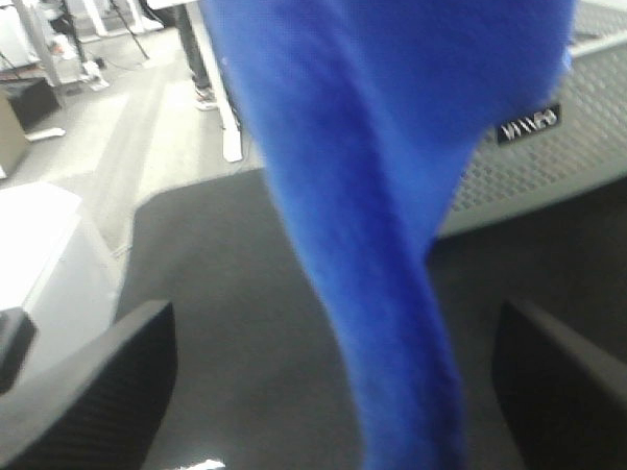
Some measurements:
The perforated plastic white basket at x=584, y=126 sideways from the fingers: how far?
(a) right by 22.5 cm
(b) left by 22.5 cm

(a) right by 22.5 cm

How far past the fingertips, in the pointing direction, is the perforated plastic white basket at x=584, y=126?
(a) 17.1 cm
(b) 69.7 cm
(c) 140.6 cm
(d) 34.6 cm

(d) 34.6 cm

